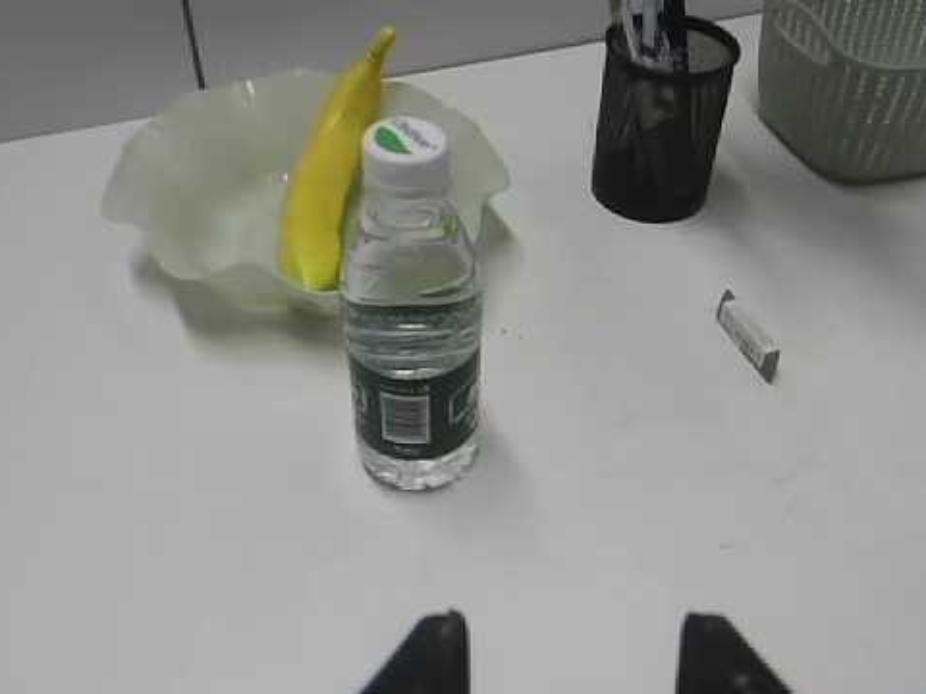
**Question:** Taking error as where the robot ended minus where it should be, in image x increasing rightward: if it should be at the eraser near (735, 317) but ended at the banana near (321, 184), is the error positive or negative?
**Answer:** negative

**Question:** With the origin at the banana near (321, 184) and x increasing to the right in the image, is the eraser near (735, 317)'s x coordinate negative or positive?
**Answer:** positive

**Question:** Would a line sliding down from the top of the photo reach the banana near (321, 184) before the eraser near (735, 317)?
**Answer:** yes

**Question:** Suppose the picture is rotated 270 degrees clockwise. Is the pen holder near (658, 120) then in the top or bottom half?
**Answer:** top

**Question:** Does the bottle near (409, 290) fail to be nearer the lens than the eraser near (735, 317)?
**Answer:** no

